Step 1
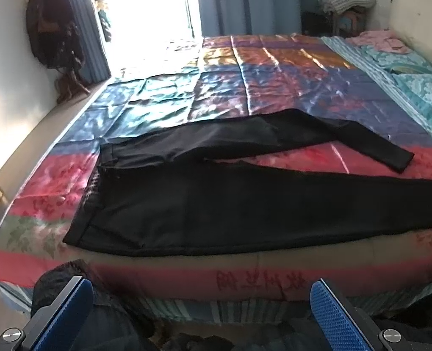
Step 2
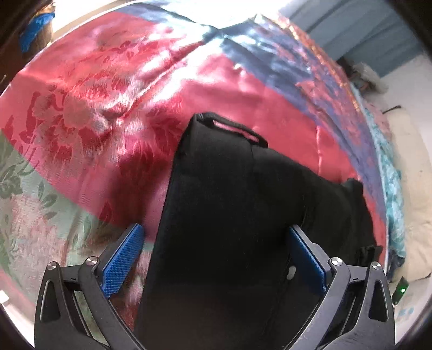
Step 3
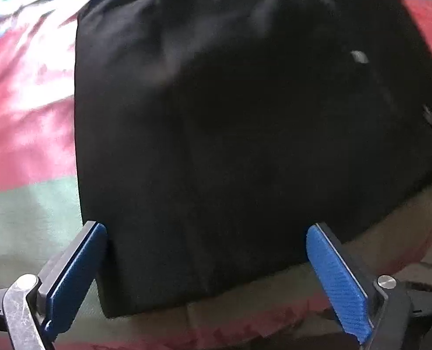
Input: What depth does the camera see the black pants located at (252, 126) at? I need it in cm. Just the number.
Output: 13.9
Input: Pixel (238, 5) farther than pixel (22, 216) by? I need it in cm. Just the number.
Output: 2.6
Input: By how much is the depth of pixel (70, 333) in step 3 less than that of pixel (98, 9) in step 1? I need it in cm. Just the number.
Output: 233.5
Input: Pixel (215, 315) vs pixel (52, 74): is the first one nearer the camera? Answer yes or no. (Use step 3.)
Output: Yes.
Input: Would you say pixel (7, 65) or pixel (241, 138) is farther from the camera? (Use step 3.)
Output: pixel (7, 65)
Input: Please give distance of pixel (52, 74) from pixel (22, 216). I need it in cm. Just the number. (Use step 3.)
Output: 13.6
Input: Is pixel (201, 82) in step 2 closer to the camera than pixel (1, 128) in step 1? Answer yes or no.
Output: Yes.
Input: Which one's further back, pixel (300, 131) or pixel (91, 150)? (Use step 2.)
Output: pixel (300, 131)
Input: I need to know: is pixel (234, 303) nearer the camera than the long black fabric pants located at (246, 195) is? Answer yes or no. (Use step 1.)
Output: Yes.
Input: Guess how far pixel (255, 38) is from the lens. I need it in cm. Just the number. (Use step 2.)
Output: 25.9
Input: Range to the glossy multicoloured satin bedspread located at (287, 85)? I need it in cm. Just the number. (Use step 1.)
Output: 94.3
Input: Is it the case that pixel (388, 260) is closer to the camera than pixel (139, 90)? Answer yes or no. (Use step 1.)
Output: Yes.
